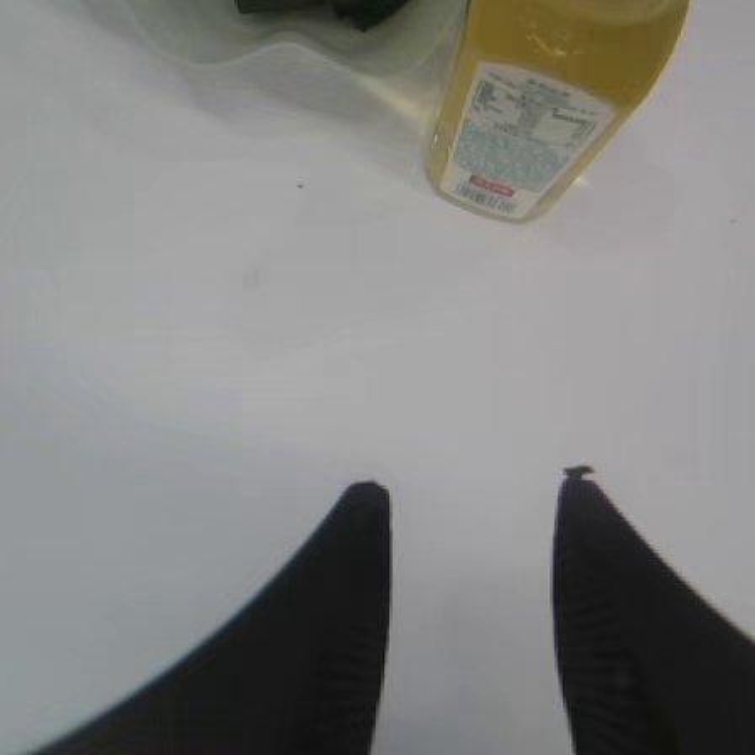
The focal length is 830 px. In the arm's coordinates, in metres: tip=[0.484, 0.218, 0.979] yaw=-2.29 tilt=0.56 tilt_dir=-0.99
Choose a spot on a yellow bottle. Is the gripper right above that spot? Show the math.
Yellow bottle: pixel (572, 26)
Where the gripper would land: (378, 491)
Offset right in the picture ≈ 0.038 m
Offset up in the picture ≈ 0.125 m
Picture right, in the arm's axes = (cos(yaw), sin(yaw)) = (cos(-2.29), sin(-2.29)) = (-0.659, -0.752)
Picture up, in the arm's axes = (-sin(yaw), cos(yaw)) = (0.752, -0.659)
Move = offset right × picture right + offset up × picture up = 0.038 × (-0.659, -0.752) + 0.125 × (0.752, -0.659) = (0.069, -0.111) m
Target = tip + move = (0.484, 0.218) + (0.069, -0.111) = (0.553, 0.107) m
Distance to move = √(0.069² + (-0.111)²) = 0.131 m
Lined up (within 0.02 m)? 0.131 ≥ 0.02, so no
